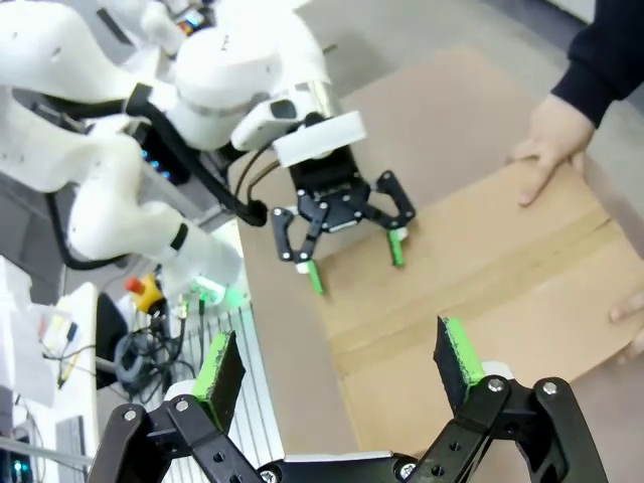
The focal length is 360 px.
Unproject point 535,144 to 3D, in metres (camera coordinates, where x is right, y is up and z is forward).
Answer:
(0.257, 0.126, 0.380)

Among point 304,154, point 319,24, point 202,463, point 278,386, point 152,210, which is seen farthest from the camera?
point 319,24

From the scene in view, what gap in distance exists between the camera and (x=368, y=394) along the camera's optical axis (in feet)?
1.14

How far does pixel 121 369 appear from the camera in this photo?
76.3 cm

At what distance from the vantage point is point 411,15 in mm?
2224

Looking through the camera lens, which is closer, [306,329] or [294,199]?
[306,329]

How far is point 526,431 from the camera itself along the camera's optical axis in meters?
0.09

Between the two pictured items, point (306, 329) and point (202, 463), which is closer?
point (202, 463)

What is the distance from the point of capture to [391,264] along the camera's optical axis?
407mm

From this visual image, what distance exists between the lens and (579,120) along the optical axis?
33.9 centimetres

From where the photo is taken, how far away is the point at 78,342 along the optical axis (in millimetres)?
784

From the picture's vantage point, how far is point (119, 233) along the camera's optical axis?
553mm

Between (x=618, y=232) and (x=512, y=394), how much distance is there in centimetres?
33.1

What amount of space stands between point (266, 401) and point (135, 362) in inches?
13.78

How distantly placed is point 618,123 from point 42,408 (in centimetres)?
240.3

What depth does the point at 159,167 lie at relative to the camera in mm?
2211

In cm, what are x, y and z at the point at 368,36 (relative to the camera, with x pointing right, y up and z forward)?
(32.3, 148.3, 226.4)

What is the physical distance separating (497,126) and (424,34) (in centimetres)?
195.7

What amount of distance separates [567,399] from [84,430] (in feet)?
3.02

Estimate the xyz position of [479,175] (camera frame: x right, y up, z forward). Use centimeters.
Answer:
(24.2, 11.3, 52.5)

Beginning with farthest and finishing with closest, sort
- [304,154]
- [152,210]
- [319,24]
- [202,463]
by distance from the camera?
[319,24]
[152,210]
[304,154]
[202,463]

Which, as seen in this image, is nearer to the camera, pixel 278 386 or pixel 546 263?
pixel 546 263

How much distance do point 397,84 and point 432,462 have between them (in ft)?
2.44
